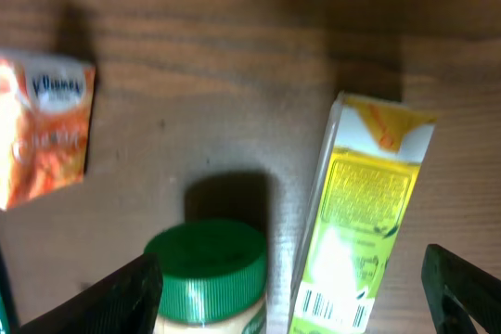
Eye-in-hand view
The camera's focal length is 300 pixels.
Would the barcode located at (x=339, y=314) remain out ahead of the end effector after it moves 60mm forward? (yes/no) No.
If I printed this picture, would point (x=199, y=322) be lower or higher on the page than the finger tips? Lower.
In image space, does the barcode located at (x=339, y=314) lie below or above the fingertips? Below.
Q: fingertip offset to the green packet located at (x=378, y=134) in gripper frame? Right: 38mm, up: 31mm, forward: 47mm.
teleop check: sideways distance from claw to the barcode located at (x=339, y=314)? Right: 26mm.
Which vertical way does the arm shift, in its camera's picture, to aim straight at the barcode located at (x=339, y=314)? Down.
